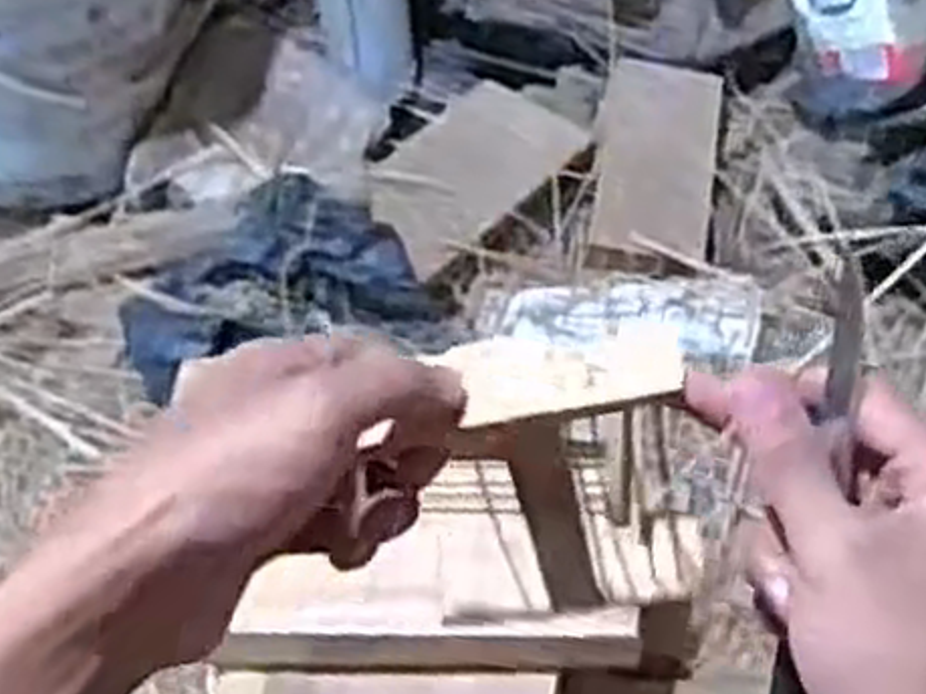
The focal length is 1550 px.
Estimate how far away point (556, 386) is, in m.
0.454
